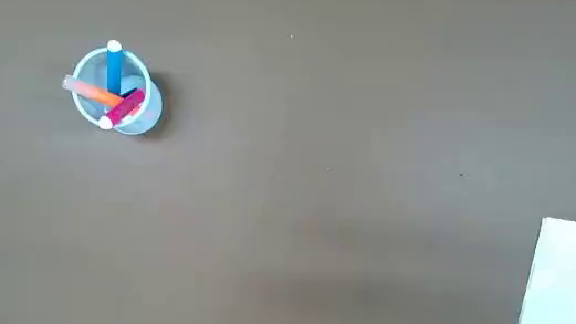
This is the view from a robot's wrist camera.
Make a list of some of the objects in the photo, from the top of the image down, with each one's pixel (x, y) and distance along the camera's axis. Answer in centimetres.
1. blue marker: [115, 55]; 47.6 cm
2. light blue cup: [92, 69]; 50.9 cm
3. orange marker: [70, 83]; 48.1 cm
4. pink marker: [133, 102]; 52.6 cm

